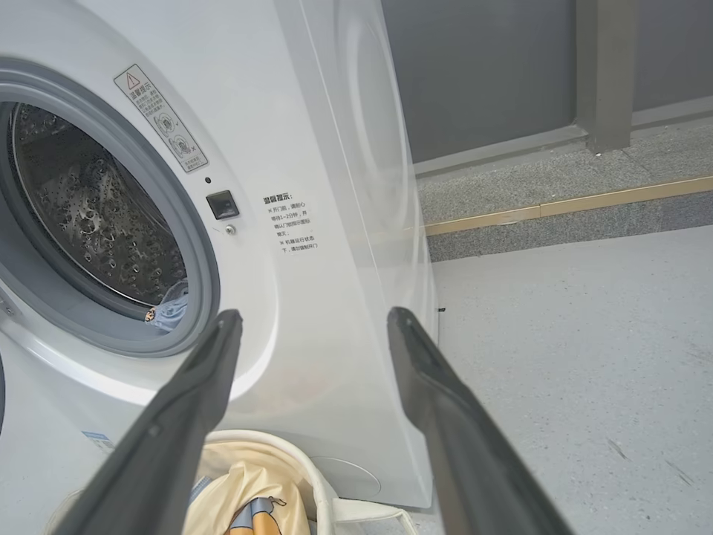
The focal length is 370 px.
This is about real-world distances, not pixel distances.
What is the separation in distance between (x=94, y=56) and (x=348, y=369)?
1.087ft

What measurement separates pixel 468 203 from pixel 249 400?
0.79 metres

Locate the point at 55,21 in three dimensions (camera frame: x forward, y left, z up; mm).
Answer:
(231, 214, 177)

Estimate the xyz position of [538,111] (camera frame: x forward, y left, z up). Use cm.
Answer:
(110.6, -52.2, 44.8)

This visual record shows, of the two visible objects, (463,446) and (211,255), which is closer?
(463,446)

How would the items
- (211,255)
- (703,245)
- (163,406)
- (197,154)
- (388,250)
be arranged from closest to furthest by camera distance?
(163,406) < (197,154) < (211,255) < (388,250) < (703,245)

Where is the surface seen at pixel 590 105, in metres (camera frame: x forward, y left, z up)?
(1.009, -0.607, 0.424)

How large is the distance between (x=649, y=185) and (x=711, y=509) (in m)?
0.66

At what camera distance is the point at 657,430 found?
1.811 feet

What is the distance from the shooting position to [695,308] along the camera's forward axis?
0.71 m

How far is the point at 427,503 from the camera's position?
47.9cm

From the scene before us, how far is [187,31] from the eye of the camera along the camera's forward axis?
0.692 ft

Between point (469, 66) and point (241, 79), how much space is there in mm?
1018

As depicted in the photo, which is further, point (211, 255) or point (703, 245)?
point (703, 245)

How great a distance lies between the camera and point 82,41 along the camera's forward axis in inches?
9.34

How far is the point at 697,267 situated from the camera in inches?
31.39

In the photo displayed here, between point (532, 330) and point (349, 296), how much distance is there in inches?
22.94

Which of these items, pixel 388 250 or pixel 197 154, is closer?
pixel 197 154

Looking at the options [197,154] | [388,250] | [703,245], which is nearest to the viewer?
[197,154]

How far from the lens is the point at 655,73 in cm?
97.4

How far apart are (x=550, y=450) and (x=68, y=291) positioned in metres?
0.73

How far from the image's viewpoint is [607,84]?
946 millimetres

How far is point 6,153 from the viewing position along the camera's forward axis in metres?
0.39
